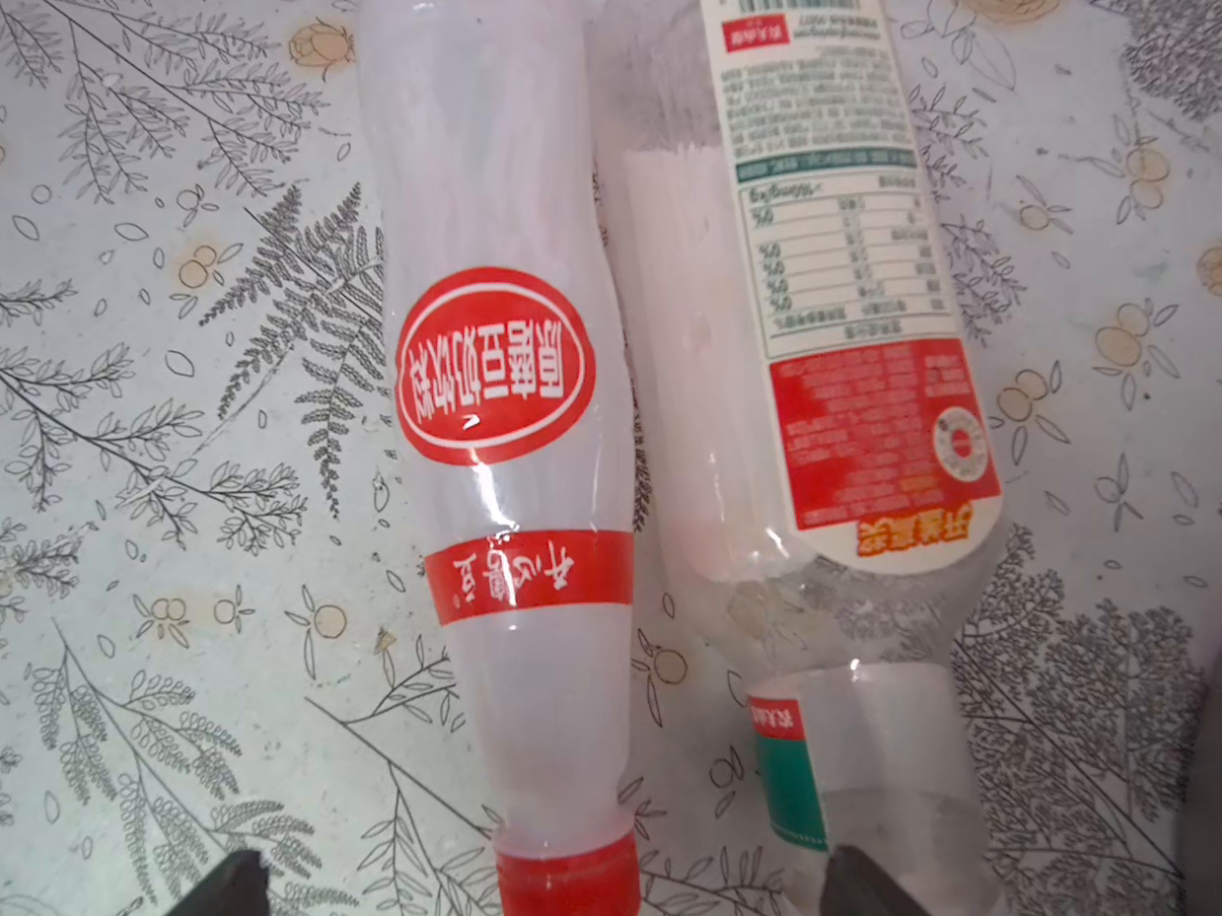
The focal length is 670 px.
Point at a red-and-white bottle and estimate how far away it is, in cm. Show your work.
Pixel: (472, 87)
Edges: (406, 452), (630, 423)
Span in pixels = √((630 − 406)² + (452 − 423)²) = 226 px
Physical span ≈ 4.6 cm
Depth = focal length × physical span ÷ span in pixels = 670 × 4.6 ÷ 226 = 13.6 cm
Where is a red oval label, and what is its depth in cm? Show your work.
Pixel: (492, 345)
Edges: (397, 366), (595, 366)
Span in pixels = 595 − 397 = 198 px
Physical span ≈ 4.0 cm
Depth = focal length × physical span ÷ span in pixels = 670 × 4.0 ÷ 198 = 13.5 cm
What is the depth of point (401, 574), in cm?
17.5
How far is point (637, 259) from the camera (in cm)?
14.2
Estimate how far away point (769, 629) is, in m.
0.13
